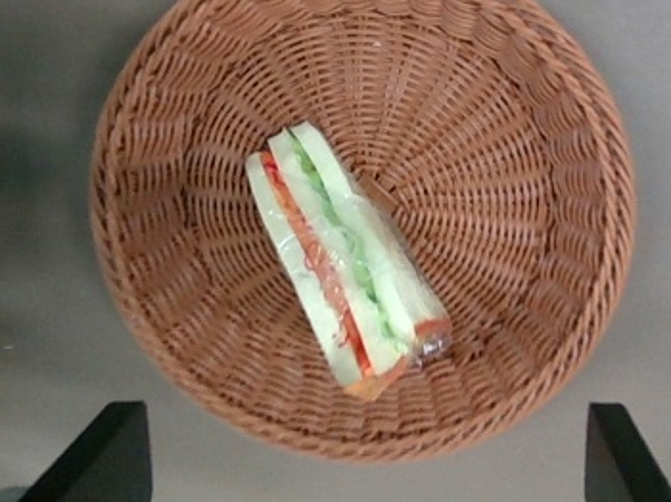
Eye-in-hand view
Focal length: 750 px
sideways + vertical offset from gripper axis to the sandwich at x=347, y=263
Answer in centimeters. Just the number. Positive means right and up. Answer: (-2.7, -2.5)
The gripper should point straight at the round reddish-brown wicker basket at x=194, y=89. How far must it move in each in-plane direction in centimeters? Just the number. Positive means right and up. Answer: (-11.8, 5.7)
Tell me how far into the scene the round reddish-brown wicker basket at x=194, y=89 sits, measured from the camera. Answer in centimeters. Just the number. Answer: 41.7
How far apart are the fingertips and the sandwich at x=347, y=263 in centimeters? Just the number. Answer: 20.5
